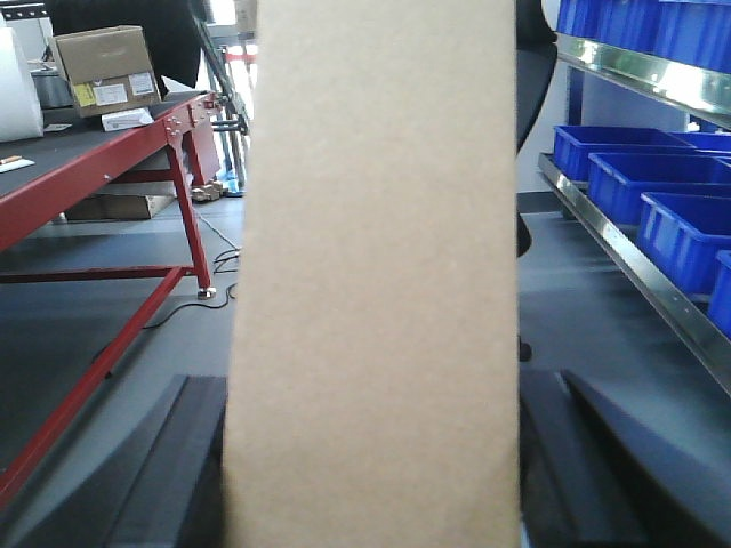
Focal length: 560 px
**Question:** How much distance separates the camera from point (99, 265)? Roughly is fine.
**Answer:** 109in

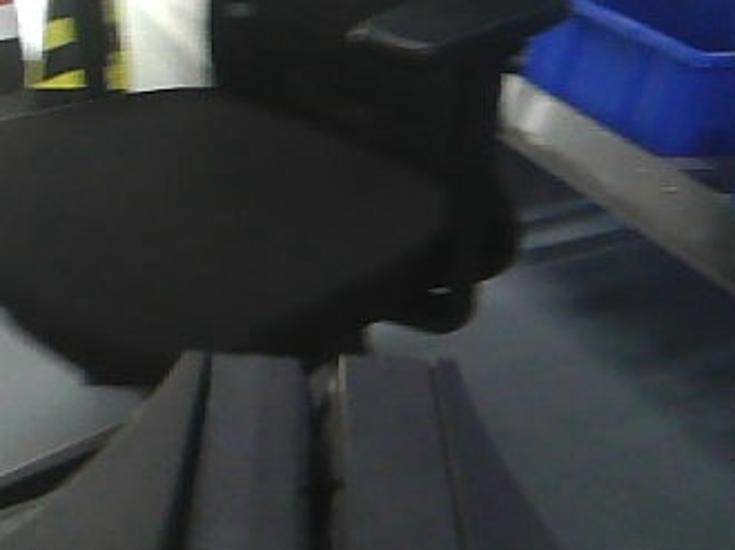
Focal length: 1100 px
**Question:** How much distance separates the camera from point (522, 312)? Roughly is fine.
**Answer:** 69in

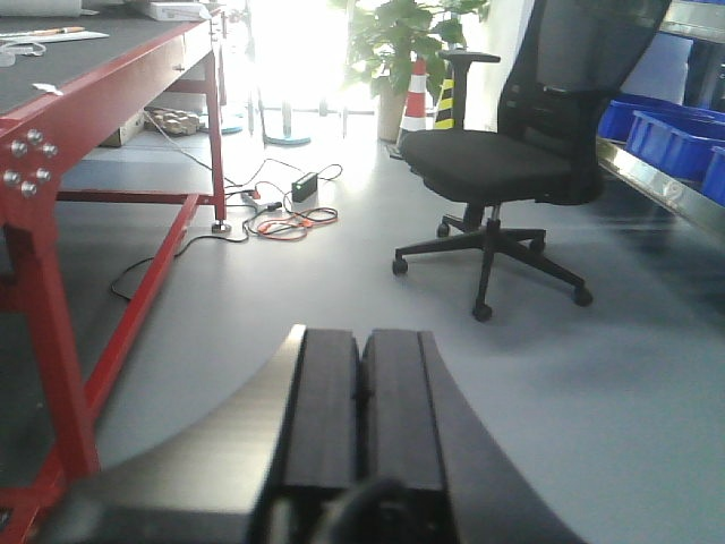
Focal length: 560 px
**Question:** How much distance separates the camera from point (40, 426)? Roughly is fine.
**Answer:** 49in

